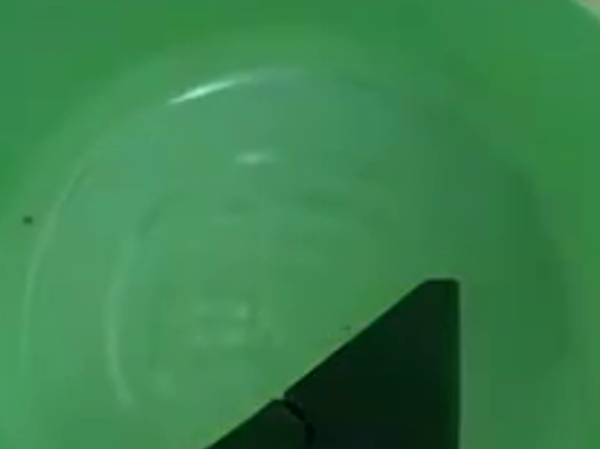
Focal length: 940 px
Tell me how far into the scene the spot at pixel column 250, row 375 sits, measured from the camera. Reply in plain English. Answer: The estimated depth of the spot at pixel column 250, row 375 from the camera is 149 mm.
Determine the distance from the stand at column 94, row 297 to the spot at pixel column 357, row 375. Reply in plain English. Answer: I can't see the stand here.
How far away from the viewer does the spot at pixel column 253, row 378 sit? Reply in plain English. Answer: Relative to the camera, the spot at pixel column 253, row 378 sits at a depth of 149 mm.
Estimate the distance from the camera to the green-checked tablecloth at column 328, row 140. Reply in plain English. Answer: There isn't a green-checked tablecloth in this view.
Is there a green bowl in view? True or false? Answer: True
